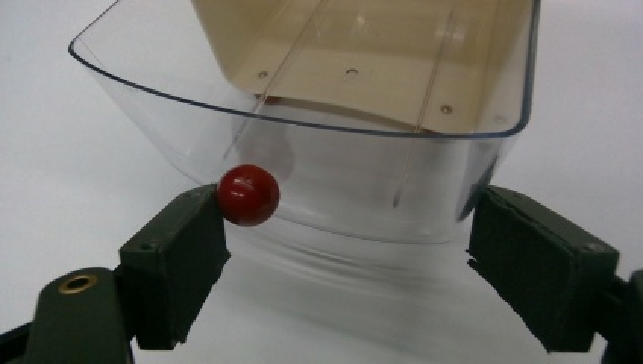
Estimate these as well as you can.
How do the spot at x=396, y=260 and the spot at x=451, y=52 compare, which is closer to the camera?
The spot at x=396, y=260.

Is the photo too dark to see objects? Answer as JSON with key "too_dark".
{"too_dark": false}

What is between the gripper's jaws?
Part of a clear plastic container

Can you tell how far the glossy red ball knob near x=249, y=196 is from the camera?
90 millimeters.

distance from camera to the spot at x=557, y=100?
170 millimeters.

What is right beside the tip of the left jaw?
A shiny red ball

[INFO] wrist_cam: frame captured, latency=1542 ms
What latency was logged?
1542 ms

